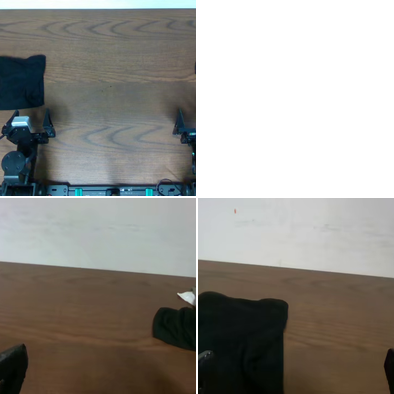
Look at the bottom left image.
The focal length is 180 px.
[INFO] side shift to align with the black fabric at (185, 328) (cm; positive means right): +14
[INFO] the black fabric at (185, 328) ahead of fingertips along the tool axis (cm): 22
